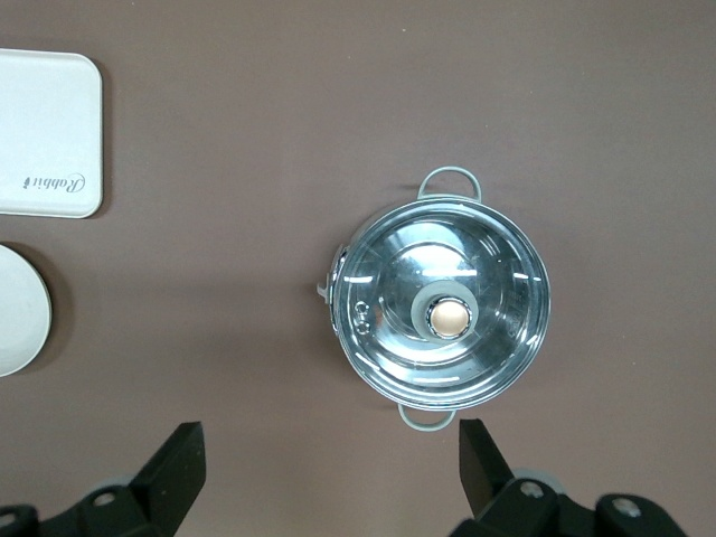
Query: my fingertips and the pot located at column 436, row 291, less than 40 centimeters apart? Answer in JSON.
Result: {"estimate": true}
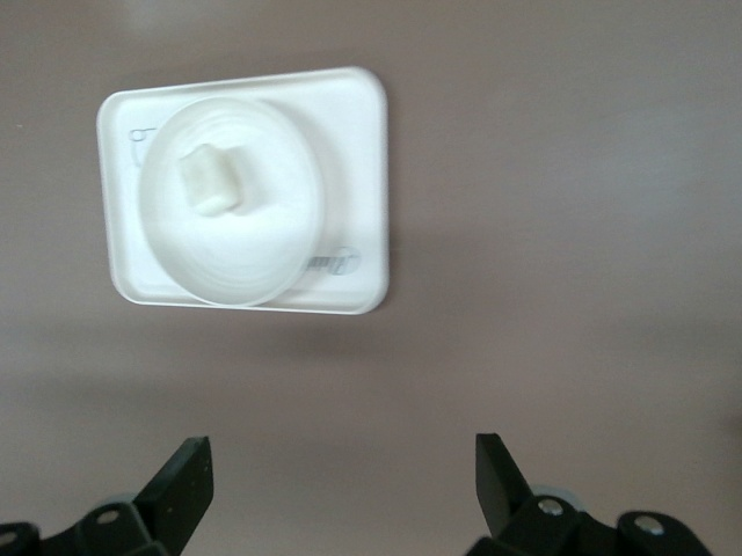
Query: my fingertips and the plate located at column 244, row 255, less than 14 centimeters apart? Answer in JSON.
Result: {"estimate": false}
